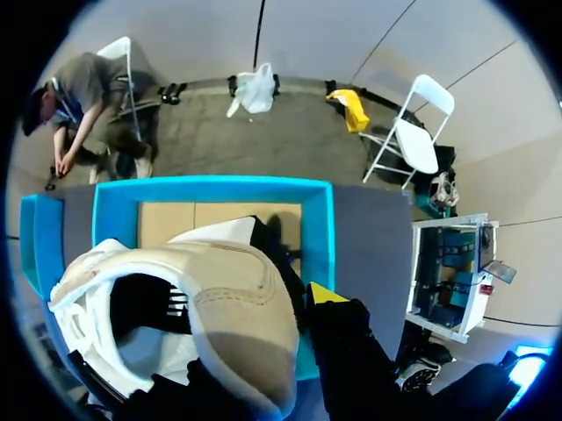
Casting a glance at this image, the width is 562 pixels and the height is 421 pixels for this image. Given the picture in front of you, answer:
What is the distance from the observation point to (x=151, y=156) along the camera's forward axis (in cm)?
98.7

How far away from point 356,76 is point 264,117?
887 mm

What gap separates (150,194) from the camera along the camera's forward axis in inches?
9.44

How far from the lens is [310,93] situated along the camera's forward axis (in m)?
1.327

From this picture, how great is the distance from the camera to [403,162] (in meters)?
1.441

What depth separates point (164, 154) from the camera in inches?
40.05

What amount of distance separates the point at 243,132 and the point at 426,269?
1.676 meters

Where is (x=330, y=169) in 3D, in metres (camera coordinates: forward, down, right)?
(1.266, -0.326, 0.262)

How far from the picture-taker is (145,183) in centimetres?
18.6

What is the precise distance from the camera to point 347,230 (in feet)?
1.303

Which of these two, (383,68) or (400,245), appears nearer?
(400,245)

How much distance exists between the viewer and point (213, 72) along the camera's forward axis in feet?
3.216

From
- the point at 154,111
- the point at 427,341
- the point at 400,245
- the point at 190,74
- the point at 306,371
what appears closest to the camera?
the point at 306,371

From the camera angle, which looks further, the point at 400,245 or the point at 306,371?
the point at 400,245

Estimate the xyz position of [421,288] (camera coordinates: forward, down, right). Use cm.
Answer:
(109.3, 56.5, 98.7)

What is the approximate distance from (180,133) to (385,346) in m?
1.597

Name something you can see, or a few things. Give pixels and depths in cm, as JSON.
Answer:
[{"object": "blue box", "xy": [320, 228], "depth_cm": 26.2}]

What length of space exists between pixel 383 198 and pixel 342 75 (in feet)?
4.529
